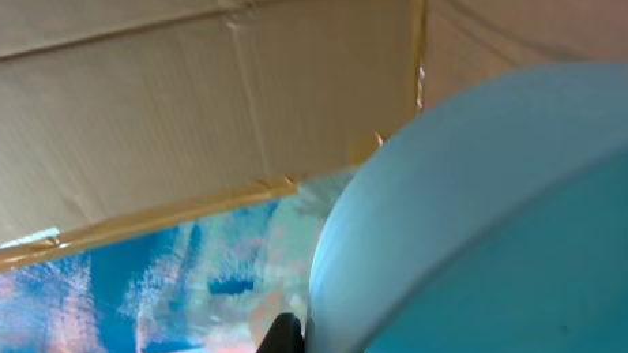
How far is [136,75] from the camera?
0.39 metres

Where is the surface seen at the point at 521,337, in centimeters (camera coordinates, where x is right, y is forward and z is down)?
(6.0, 12.8, 4.7)

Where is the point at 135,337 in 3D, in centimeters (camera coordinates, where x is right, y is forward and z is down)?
(-25.6, 62.6, 23.0)

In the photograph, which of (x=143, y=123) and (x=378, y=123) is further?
(x=378, y=123)

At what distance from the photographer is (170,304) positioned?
604 millimetres

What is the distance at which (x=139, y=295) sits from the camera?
0.58 meters

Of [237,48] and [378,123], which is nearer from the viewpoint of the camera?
[237,48]

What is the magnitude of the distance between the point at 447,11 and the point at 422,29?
47 millimetres

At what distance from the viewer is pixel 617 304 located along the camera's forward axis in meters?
0.12

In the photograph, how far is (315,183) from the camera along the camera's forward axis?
529mm

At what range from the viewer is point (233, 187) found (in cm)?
49.9

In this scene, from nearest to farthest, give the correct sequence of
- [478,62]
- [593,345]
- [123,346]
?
1. [593,345]
2. [478,62]
3. [123,346]

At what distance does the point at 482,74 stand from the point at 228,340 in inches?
21.59

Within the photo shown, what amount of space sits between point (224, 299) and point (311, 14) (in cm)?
41.1

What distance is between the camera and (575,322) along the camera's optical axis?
12.5cm

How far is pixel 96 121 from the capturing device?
0.41m

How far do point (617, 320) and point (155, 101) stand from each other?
0.39m

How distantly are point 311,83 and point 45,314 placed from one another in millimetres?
444

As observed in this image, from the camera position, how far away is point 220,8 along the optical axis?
1.237ft

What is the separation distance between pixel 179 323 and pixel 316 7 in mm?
476

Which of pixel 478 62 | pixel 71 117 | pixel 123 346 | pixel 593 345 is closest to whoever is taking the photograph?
pixel 593 345

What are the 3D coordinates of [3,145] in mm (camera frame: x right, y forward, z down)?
(-283, 397, -29)
